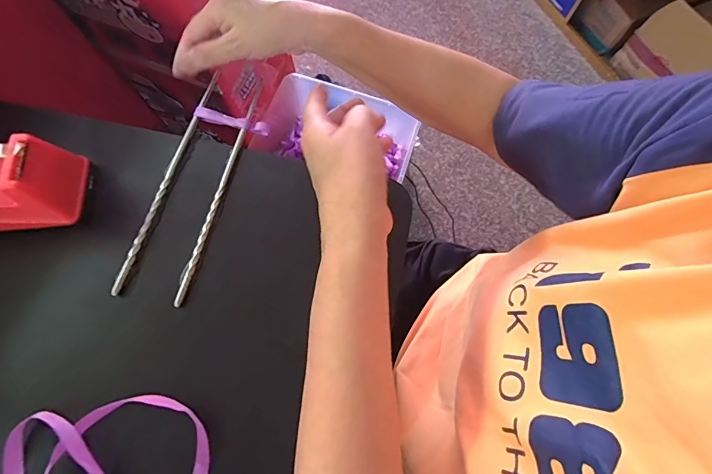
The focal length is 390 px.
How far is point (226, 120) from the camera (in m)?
0.370
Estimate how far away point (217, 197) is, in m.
0.346
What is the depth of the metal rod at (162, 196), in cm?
34.9
